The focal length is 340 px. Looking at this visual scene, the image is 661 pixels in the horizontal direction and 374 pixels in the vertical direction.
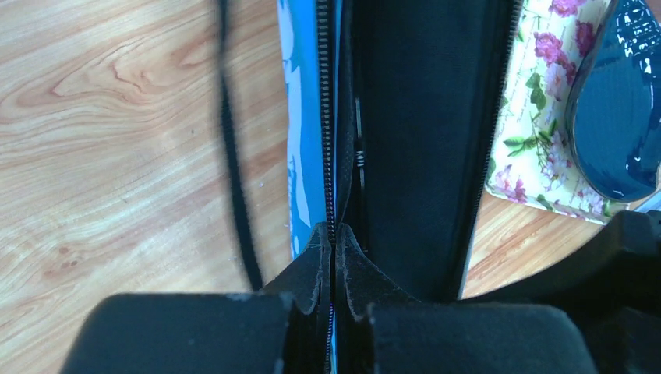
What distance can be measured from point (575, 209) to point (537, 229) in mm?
53

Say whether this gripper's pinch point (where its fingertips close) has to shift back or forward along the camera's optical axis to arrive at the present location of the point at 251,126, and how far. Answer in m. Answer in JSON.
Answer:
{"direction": "forward", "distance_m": 0.115}

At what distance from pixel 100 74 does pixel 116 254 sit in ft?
0.423

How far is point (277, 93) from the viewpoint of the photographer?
267mm

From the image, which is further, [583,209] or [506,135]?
[583,209]

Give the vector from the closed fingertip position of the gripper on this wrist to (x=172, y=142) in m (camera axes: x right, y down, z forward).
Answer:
(-0.120, -0.053, 0.100)

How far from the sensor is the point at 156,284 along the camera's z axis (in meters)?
0.258

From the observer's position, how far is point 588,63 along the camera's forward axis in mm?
321

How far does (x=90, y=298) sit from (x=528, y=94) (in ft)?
1.384

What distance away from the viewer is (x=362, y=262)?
0.328 ft

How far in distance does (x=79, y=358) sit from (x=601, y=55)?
1.454 ft

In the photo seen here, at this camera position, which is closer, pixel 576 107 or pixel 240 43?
pixel 240 43

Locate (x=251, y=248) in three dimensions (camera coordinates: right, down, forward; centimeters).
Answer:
(-7.0, 4.8, 27.7)

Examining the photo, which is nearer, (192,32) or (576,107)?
(192,32)

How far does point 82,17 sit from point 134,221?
5.63 inches

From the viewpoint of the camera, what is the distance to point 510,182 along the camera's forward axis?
343 millimetres

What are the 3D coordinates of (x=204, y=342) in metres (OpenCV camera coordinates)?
(-0.012, 0.014, 0.031)

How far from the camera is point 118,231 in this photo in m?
0.246

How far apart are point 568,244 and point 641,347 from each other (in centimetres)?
34.0

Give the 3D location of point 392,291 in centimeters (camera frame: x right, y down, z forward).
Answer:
(1.3, 2.4, 8.1)

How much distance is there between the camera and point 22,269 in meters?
0.231

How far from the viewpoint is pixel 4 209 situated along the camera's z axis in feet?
0.735

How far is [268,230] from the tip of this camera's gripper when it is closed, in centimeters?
14.2

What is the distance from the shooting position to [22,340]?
0.777 ft

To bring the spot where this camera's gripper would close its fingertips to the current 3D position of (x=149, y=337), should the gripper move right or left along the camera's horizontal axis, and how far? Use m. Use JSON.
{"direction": "left", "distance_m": 0.016}

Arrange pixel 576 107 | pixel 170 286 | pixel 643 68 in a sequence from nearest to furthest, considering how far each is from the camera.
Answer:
pixel 170 286 → pixel 576 107 → pixel 643 68

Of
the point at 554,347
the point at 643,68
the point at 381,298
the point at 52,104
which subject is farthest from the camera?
the point at 643,68
